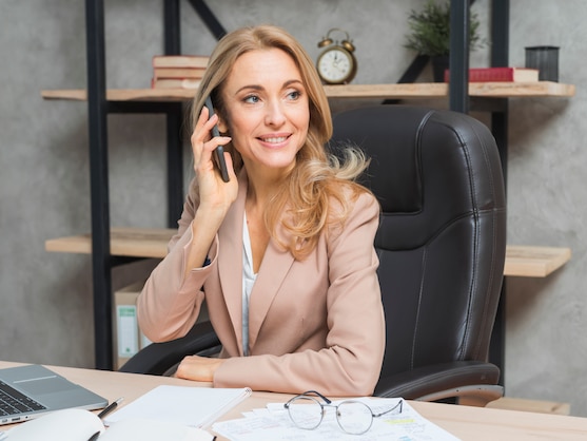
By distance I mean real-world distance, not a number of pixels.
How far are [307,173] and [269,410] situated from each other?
584 millimetres

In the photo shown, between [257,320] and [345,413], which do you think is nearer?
[345,413]

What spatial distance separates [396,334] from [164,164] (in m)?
1.73

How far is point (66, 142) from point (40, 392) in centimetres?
225

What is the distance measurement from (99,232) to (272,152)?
137 cm

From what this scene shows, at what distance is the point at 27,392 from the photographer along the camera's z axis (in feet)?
4.38

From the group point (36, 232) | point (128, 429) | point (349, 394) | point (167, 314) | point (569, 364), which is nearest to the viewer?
point (128, 429)

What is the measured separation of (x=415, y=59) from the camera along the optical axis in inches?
113

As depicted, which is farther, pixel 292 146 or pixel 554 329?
pixel 554 329

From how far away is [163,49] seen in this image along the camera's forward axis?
322 cm

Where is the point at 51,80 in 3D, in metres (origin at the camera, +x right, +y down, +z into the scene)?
(-0.94, -0.54, 3.45)

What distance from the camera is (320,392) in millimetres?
1407

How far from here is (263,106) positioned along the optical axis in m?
1.65

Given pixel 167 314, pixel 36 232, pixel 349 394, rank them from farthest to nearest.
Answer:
pixel 36 232 → pixel 167 314 → pixel 349 394

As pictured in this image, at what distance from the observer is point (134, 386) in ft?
4.52

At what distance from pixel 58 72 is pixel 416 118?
203 cm

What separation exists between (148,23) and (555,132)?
4.93 ft

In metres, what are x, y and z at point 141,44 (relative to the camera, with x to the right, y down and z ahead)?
(-0.56, -0.65, 3.26)

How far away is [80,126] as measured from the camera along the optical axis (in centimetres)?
342

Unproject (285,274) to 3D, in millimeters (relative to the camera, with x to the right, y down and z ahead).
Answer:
(-15, 99, 1618)

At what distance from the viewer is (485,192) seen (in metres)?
1.70

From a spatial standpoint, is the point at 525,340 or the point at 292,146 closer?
the point at 292,146

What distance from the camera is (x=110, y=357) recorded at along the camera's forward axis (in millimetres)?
2943
